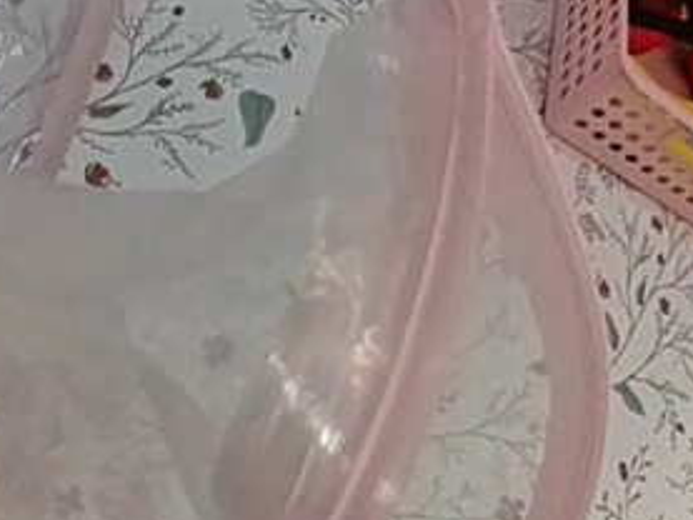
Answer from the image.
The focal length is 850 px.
The depth of point (481, 388) is 41.4 cm.
As for point (16, 238) and point (183, 28), the farther away is point (183, 28).
Point (591, 133) appears at a camera distance of 50.5 cm.
When point (248, 126) and point (6, 511) are compared by camera distance, the farther is point (248, 126).
The direct distance between point (248, 126) and point (481, 388) works out to 17.2 cm.
